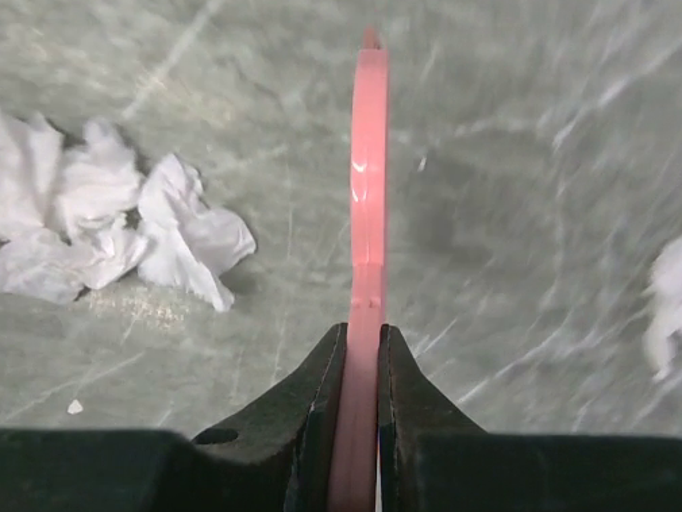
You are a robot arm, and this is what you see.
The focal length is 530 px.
Input: What's the depth to the spot at pixel x=122, y=207?
(A) 27.5in
(B) 13.0in
Output: B
Input: Is the spot at pixel x=320, y=256 further away from the camera than the spot at pixel x=277, y=430?
(A) Yes
(B) No
Output: A
Input: I want to know how far the spot at pixel x=93, y=149 is from the camera.
(A) 6.9in
(B) 3.7in
(C) 12.9in
Output: C
